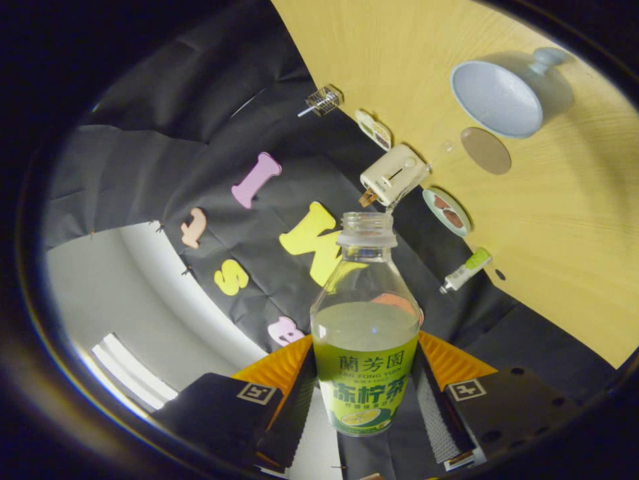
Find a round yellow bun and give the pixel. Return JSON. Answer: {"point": null}
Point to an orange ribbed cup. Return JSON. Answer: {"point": null}
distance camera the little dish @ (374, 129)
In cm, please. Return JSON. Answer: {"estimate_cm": 62.9}
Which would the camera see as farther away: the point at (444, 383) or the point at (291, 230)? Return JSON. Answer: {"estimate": "point at (291, 230)"}
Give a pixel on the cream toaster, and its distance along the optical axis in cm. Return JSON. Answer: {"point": [394, 175], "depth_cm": 52.1}
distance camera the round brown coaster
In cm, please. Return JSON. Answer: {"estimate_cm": 26.9}
